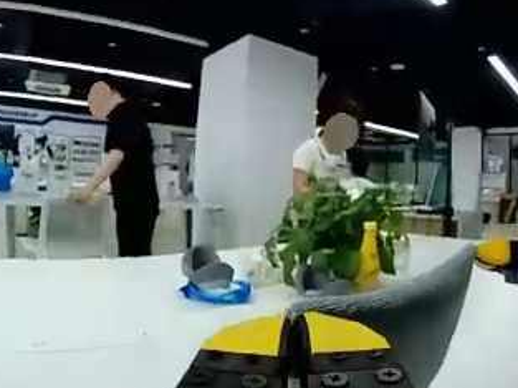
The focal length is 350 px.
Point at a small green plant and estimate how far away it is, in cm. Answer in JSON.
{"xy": [316, 232], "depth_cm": 86.5}
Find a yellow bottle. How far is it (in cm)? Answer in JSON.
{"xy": [369, 249], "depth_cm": 82.4}
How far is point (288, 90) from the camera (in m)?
4.027
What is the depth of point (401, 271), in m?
0.877
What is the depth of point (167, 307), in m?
0.704
